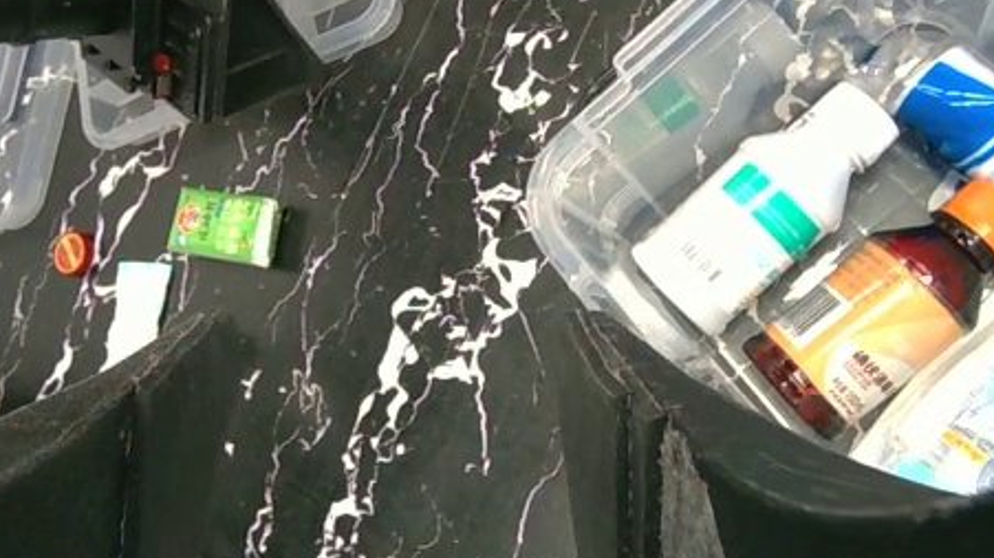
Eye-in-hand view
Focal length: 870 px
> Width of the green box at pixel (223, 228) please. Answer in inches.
Around 1.4in, I'd say.
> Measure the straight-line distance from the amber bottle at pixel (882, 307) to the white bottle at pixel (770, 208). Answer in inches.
That's roughly 1.9in.
